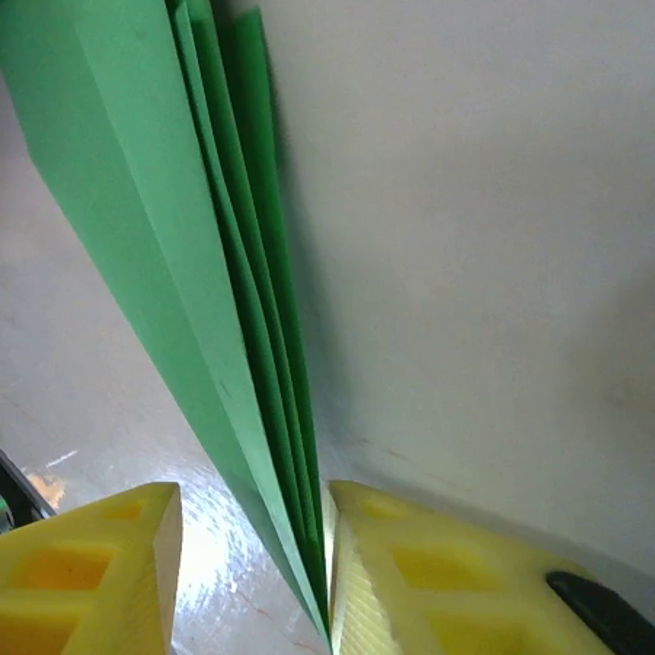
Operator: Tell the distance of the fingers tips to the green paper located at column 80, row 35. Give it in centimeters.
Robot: ~9.4 centimeters.
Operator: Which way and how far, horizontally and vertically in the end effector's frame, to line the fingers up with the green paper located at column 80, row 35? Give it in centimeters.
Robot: 3.4 centimeters to the left; 7.0 centimeters up.
